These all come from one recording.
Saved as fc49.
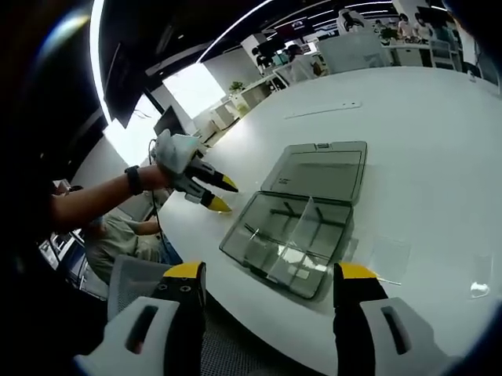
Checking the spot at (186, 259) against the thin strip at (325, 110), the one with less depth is the spot at (186, 259).
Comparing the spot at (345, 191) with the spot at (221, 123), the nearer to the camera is the spot at (345, 191).
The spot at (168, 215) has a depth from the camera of 56.3 centimetres.
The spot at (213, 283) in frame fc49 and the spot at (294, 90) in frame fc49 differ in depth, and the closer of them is the spot at (213, 283) in frame fc49.
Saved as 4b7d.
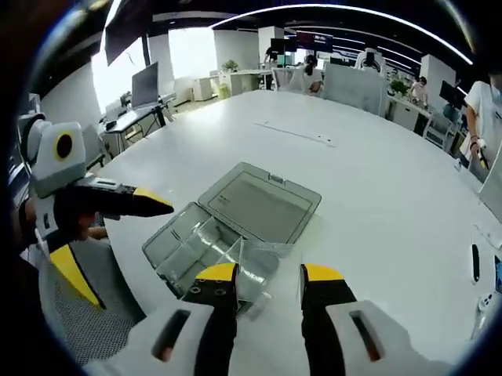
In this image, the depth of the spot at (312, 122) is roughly 57.6 centimetres.
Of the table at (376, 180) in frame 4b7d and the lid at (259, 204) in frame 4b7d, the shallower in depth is the lid.
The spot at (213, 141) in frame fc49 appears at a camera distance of 412.0 centimetres.
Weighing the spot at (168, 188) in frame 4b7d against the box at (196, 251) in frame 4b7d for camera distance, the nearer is the box at (196, 251) in frame 4b7d.
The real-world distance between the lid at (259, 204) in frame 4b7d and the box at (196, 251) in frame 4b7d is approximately 12.0 centimetres.
